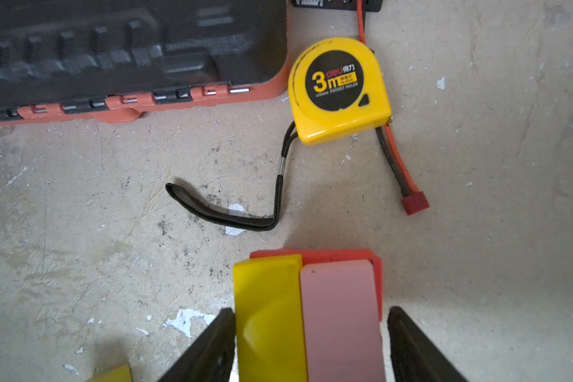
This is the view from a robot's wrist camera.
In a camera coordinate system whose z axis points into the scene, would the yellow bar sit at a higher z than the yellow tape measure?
no

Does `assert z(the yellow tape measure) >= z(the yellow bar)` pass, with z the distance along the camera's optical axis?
yes

